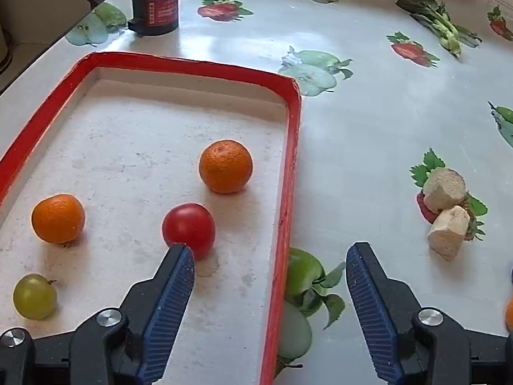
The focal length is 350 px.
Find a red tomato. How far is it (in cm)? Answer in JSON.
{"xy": [189, 228], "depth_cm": 19.1}
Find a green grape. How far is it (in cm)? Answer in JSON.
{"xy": [33, 296], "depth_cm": 14.9}
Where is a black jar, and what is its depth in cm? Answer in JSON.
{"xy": [155, 7], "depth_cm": 35.5}
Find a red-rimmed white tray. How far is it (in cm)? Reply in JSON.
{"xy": [289, 151], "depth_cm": 25.6}
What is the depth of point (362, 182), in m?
0.267
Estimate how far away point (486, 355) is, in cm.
6.2
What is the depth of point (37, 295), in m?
0.150
